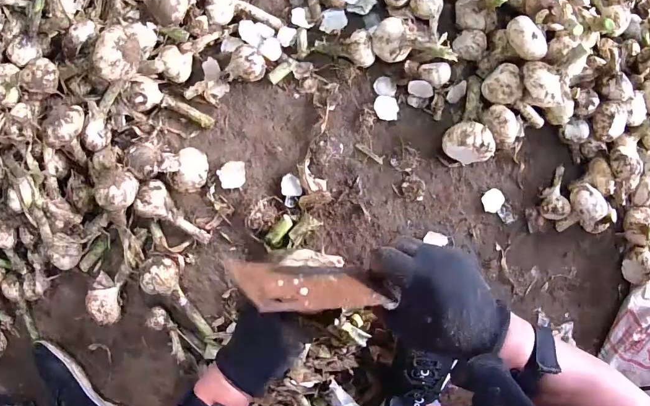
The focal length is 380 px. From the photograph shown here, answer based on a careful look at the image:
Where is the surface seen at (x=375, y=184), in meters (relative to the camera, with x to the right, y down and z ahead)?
(0.064, -0.024, 0.480)

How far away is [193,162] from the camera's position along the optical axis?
45.0 centimetres

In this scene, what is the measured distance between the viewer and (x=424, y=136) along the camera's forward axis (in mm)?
476

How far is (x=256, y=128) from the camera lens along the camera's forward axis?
47.9 centimetres

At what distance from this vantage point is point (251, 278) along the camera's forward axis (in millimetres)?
228

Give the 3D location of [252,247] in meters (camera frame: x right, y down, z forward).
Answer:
(-0.094, 0.057, 0.487)

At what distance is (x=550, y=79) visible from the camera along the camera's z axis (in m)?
0.381

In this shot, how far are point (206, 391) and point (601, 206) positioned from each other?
1.681 feet

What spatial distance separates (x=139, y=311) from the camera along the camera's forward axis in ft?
1.665

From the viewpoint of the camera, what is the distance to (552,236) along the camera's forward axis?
48.9 cm

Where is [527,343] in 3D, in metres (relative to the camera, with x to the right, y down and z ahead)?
(0.165, 0.113, 0.264)

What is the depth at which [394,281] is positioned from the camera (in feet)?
0.906

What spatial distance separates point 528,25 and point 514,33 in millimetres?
23

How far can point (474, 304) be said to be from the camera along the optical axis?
271 millimetres

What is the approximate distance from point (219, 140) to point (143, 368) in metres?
0.364

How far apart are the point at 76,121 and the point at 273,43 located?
273 millimetres
